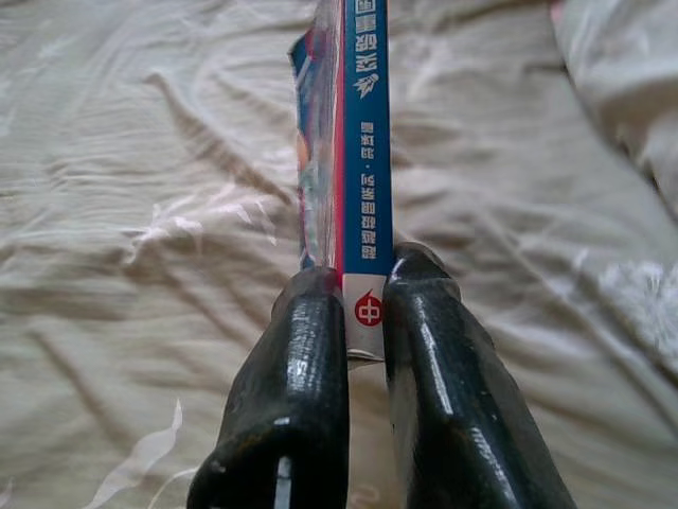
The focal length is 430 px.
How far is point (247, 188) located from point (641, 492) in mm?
312

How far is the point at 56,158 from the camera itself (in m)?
0.438

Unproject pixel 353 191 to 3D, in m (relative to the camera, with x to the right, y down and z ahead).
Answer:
(0.004, -0.013, 0.094)

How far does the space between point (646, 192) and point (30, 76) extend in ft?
2.264

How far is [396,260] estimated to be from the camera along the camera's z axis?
0.089 meters

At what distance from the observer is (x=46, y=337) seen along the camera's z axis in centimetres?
30.4

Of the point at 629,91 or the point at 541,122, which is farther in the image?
the point at 541,122

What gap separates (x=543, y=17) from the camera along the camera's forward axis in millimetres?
443

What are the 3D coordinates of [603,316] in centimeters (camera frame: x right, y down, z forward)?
(15.3, 3.7, 23.9)

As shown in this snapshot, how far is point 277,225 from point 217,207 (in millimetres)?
59

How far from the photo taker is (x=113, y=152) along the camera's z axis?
0.428 meters

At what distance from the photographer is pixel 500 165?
1.087 feet

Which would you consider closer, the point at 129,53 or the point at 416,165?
the point at 416,165

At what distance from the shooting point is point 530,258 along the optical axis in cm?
27.1

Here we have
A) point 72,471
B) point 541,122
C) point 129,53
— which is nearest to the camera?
point 72,471

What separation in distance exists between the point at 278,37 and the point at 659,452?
0.524 m

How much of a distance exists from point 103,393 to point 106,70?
1.428ft

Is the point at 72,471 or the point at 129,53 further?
the point at 129,53

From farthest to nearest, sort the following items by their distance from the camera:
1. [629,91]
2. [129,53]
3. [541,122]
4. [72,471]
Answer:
1. [129,53]
2. [541,122]
3. [629,91]
4. [72,471]

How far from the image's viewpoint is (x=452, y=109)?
0.383 m

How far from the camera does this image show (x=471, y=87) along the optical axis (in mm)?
398

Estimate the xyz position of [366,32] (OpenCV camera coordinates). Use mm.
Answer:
(8, -55, 106)

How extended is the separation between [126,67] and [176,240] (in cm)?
32.7
